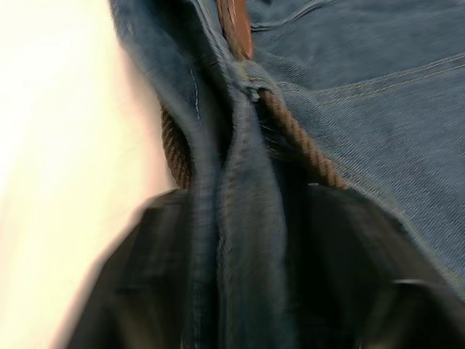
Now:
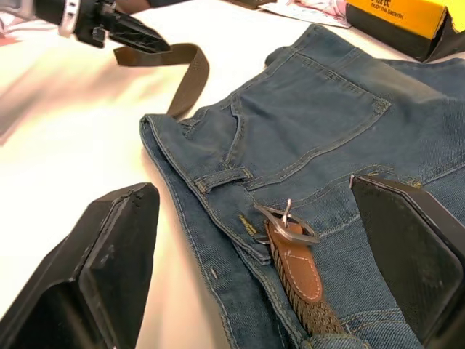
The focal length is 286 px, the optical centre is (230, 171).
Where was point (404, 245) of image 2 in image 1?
on the gripper
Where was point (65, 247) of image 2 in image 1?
on the gripper
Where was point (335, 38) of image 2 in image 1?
out of view
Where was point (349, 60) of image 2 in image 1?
out of view
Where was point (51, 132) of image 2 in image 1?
out of view
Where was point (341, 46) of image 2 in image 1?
out of view
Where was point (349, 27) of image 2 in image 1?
out of view
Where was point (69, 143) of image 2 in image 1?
out of view
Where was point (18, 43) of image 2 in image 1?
out of view
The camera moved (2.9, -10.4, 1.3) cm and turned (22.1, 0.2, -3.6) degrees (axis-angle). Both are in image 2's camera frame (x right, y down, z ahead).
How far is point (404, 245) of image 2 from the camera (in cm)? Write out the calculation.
Match in image 1: it moves with the camera, so can't triangulate
Depth by eye ≈ 7.1 cm
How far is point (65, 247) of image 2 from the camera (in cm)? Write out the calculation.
Match in image 1: it moves with the camera, so can't triangulate
Depth by eye ≈ 6.0 cm
